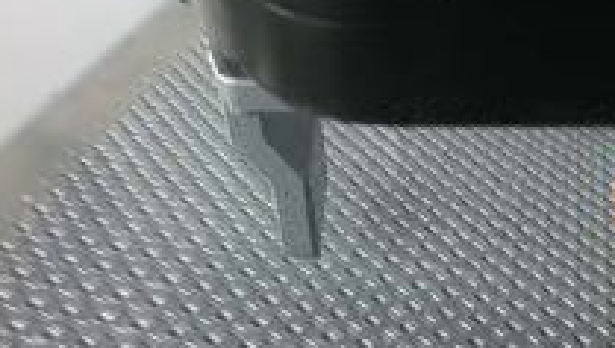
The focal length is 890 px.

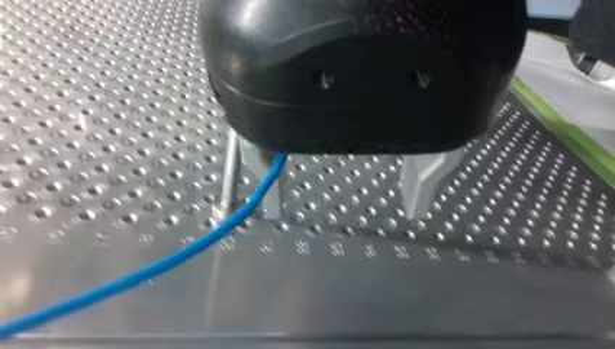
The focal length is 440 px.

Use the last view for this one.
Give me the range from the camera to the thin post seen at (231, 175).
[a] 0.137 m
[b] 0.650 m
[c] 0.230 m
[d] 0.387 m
[c]
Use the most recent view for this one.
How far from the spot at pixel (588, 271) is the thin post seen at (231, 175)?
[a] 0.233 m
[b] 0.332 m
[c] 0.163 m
[a]
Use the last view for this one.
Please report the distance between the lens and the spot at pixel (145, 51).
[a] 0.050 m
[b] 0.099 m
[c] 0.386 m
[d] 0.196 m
[c]
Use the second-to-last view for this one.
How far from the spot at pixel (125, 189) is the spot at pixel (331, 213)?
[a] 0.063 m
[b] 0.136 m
[b]
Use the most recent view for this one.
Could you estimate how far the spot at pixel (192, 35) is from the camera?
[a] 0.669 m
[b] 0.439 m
[b]
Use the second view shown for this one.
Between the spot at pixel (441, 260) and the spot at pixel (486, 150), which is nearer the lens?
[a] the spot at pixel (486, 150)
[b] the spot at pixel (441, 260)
[b]
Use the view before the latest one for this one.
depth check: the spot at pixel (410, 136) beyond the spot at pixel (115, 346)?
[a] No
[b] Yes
[b]
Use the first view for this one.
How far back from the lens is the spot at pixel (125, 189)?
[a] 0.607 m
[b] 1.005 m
[a]
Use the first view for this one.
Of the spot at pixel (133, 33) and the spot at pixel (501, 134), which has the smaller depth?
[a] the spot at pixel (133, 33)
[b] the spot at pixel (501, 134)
[b]
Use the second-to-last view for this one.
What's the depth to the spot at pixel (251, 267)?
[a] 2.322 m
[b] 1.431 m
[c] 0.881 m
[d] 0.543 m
[d]
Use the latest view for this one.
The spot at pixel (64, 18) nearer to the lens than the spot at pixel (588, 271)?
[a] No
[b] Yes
[a]
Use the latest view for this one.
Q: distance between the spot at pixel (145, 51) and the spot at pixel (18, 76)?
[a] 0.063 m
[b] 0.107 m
[b]
